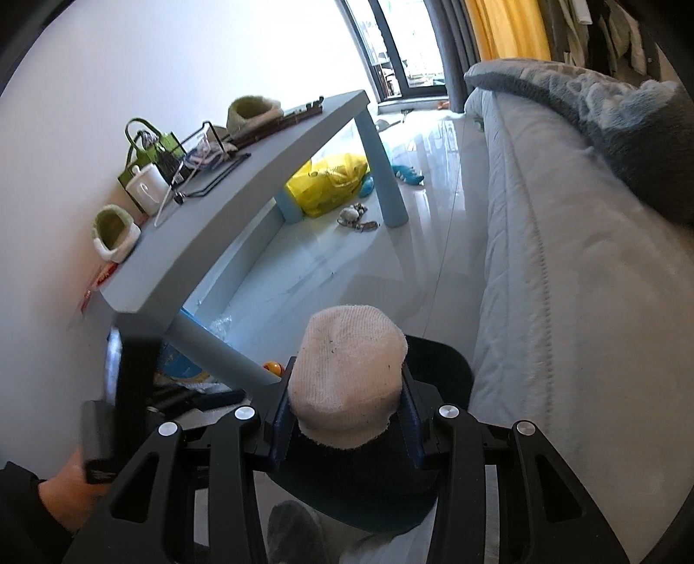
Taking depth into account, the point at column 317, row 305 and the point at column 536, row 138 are six hundred fifty-six millimetres apart.
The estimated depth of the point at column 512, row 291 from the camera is one hundred sixty-nine millimetres.
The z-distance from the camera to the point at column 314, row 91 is one thousand one hundred forty millimetres.
